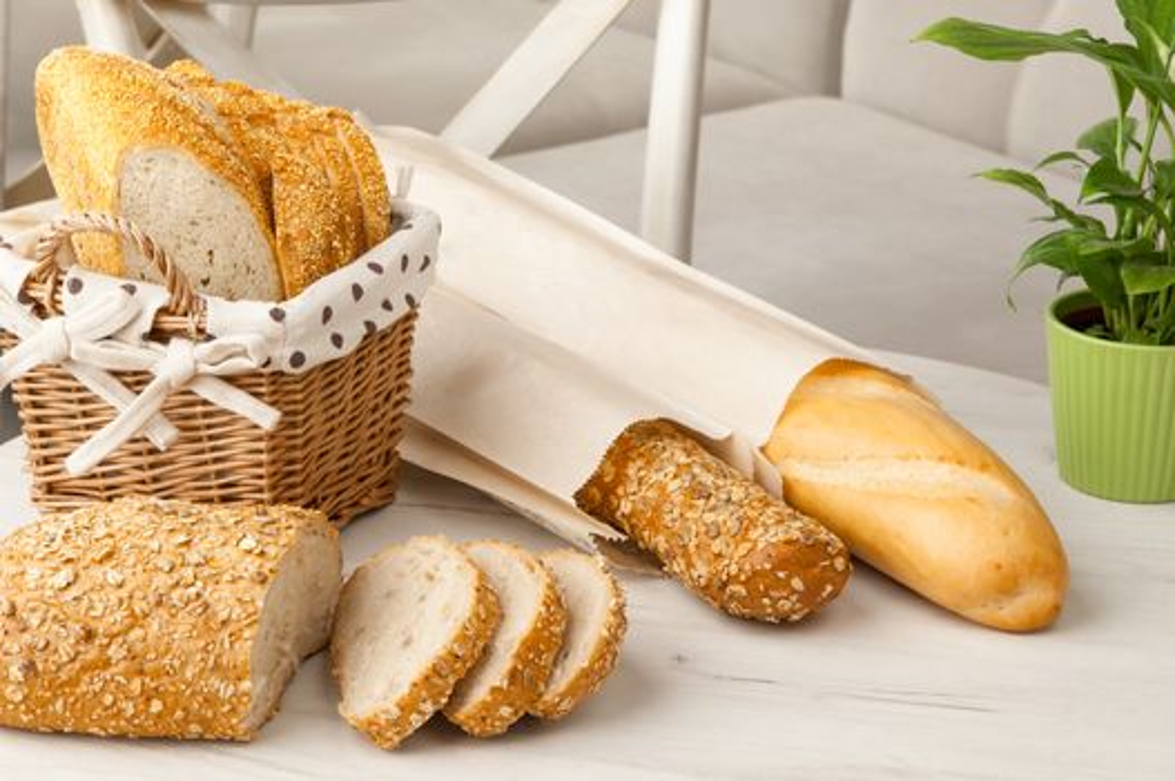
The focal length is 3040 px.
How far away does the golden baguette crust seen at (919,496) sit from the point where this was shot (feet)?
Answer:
6.0 feet, roughly.
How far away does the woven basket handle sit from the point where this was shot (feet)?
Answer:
5.6 feet, roughly.
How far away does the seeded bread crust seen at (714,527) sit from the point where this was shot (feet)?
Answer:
5.9 feet, roughly.
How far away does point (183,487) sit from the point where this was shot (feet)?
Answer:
5.9 feet, roughly.
